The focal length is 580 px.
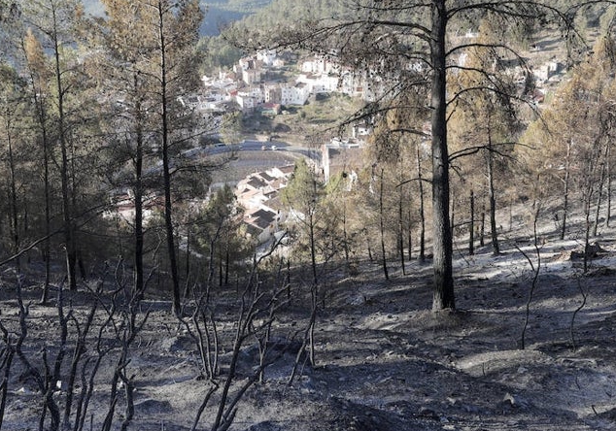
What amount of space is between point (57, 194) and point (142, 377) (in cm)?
1677

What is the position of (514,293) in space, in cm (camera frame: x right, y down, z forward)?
(448, 171, 1364)

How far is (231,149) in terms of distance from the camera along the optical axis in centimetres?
1434

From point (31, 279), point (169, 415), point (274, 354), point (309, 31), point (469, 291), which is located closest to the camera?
point (169, 415)

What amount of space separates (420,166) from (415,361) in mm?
16556

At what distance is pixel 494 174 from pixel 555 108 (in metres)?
5.06

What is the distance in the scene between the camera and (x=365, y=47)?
896 centimetres

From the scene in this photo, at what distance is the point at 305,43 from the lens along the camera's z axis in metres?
8.88

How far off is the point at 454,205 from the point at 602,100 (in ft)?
21.7

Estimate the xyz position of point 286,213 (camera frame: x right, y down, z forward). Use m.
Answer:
(-1.25, -0.16, 30.21)

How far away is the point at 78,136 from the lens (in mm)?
15993

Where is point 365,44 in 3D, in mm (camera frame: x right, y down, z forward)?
(843, -2632, 8987)

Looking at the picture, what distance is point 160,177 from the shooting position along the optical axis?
12.2 meters

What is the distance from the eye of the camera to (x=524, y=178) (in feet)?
82.0

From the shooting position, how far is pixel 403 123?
10632mm

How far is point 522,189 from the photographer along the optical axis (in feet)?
100

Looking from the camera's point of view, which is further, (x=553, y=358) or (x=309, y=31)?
(x=309, y=31)

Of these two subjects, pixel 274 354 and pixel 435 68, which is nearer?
pixel 274 354

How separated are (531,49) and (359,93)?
2.76 meters

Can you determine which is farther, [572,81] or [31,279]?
[572,81]

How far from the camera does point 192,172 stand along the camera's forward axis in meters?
12.5

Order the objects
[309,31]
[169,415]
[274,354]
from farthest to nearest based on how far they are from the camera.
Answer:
[309,31], [274,354], [169,415]

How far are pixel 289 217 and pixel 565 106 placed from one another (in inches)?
515
